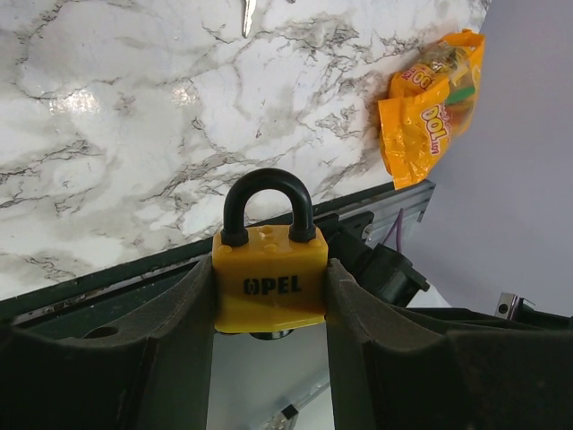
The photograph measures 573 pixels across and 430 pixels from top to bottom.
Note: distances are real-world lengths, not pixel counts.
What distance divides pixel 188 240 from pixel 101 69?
175 mm

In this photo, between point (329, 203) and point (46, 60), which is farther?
point (329, 203)

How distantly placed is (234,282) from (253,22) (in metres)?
0.240

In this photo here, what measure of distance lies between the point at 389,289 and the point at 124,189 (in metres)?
0.320

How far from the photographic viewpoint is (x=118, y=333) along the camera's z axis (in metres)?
0.070

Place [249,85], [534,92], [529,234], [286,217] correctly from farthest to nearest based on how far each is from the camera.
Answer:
[529,234] > [534,92] > [286,217] > [249,85]

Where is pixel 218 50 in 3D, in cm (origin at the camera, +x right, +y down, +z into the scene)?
(-5.6, -13.3, 27.4)

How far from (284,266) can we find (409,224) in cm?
65.7

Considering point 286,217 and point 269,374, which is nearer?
point 286,217

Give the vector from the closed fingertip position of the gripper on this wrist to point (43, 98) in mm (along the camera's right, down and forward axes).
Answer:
(-145, -93, 65)

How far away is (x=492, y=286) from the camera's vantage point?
67.2cm

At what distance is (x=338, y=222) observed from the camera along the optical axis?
0.531 m

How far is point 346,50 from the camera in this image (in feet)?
1.209

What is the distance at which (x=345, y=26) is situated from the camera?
13.80 inches

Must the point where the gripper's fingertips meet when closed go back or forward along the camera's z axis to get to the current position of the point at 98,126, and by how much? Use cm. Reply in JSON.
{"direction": "forward", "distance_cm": 9.5}

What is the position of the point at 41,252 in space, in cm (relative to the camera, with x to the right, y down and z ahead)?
(-18.6, 2.5, 26.0)

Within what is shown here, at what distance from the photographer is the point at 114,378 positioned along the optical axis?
0.052 metres

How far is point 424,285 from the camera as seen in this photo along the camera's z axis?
435 mm

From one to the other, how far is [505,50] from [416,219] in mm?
337

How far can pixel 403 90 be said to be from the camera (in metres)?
0.425

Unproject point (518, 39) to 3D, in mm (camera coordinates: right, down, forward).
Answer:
(359, -280, 541)

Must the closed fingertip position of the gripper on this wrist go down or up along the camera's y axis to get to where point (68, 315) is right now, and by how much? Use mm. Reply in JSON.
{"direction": "down", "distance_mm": 66}

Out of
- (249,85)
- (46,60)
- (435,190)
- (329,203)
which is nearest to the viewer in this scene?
(46,60)

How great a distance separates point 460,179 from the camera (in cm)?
66.5

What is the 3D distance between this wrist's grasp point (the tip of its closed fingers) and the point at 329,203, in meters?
0.360

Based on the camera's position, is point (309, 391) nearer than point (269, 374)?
No

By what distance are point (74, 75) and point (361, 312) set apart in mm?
232
